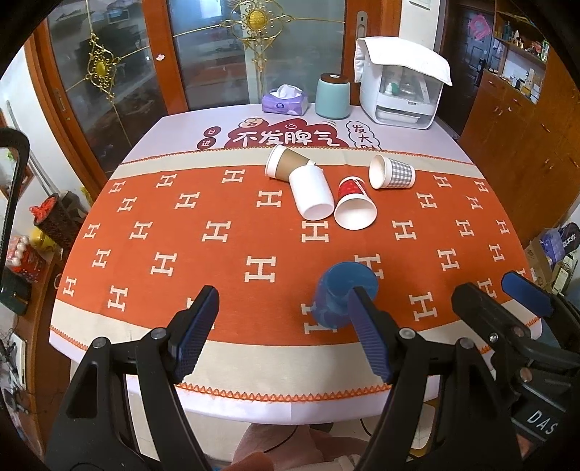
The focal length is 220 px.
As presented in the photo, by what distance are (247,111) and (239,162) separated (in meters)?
0.320

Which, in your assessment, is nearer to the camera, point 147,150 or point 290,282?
point 290,282

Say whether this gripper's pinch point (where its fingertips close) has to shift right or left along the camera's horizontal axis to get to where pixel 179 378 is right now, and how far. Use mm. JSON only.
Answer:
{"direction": "left", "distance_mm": 40}

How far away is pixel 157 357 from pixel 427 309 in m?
0.372

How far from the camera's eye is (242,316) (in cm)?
30.4

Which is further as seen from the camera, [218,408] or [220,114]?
[220,114]

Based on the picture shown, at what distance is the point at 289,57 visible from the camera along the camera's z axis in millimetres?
636

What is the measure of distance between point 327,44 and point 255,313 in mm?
861

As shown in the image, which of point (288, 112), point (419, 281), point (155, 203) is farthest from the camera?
point (288, 112)

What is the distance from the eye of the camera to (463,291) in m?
0.086

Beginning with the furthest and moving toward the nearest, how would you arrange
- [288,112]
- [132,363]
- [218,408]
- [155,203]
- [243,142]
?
[288,112] → [243,142] → [155,203] → [218,408] → [132,363]

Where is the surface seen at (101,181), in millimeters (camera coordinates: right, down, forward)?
(-1133, -290, 1008)

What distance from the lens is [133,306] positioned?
302 millimetres

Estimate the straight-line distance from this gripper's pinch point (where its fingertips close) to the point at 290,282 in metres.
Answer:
0.209

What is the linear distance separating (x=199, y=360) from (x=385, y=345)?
28.5 centimetres

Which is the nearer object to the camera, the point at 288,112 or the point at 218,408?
the point at 218,408

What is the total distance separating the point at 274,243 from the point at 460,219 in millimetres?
426

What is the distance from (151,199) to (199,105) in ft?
1.747

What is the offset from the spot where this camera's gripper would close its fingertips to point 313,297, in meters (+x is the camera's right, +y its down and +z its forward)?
(0.042, 0.068, 0.189)

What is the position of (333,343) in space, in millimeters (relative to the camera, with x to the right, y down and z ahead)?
(68, 161, 276)

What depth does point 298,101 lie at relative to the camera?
24.58 inches

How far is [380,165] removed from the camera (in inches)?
16.63

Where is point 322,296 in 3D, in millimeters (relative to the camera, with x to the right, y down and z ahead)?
(42, 76, 238)

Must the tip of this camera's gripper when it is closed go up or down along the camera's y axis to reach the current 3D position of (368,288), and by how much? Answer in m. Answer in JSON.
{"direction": "down", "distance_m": 0.029}

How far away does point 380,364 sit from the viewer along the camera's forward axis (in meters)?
0.071

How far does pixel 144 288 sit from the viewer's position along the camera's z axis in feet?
1.058

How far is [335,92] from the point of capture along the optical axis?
569 millimetres
